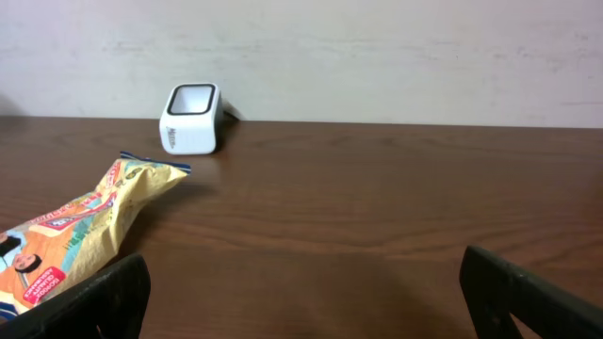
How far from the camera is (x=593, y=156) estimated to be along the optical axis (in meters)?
0.47

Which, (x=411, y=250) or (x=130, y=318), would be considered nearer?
(x=130, y=318)

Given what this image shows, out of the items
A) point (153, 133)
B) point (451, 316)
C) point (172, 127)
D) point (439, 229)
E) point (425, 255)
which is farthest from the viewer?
point (153, 133)

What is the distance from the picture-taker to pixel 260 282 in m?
0.29

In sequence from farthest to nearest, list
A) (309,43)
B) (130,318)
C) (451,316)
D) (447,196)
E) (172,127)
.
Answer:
1. (309,43)
2. (172,127)
3. (447,196)
4. (451,316)
5. (130,318)

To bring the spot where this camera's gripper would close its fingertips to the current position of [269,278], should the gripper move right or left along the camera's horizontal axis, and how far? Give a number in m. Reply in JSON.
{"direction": "left", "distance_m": 0.027}

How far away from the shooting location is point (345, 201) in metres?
0.39

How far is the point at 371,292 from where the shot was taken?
0.906ft

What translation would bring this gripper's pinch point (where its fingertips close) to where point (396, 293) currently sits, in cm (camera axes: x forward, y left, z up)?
(18.0, -8.8, -7.8)

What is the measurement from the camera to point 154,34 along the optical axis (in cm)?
56.0

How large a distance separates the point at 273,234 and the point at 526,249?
0.27m

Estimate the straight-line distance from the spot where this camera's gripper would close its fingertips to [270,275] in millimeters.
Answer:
214

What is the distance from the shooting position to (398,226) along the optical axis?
349 millimetres

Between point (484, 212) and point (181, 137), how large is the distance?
44.0 cm

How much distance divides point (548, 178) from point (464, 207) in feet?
0.52

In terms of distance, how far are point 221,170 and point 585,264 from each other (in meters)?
0.44

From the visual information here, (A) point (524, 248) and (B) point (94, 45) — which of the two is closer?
(A) point (524, 248)

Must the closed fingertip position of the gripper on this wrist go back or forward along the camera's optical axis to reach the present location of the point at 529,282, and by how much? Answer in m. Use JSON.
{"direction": "back", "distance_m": 0.027}

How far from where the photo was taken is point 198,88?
0.53 meters

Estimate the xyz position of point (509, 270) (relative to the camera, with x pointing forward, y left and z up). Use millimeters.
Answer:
(74, -52, -25)

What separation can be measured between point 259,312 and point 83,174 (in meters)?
0.38

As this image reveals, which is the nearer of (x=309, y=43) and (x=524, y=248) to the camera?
(x=524, y=248)

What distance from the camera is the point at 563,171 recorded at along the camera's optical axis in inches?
17.20

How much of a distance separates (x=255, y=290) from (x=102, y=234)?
0.15 metres

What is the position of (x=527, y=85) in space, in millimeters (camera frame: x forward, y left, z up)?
(544, -411, 149)

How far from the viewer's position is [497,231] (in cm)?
33.7

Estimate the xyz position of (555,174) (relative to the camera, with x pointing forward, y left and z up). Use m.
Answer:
(0.433, -0.367, -0.009)
